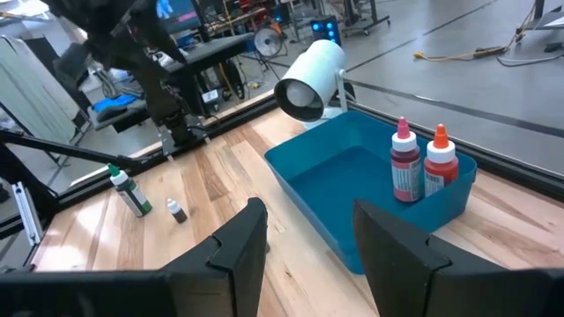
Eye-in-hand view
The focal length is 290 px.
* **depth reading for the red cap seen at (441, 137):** 0.307 m.
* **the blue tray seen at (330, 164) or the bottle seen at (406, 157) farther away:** The blue tray.
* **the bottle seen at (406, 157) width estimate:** 0.033 m.
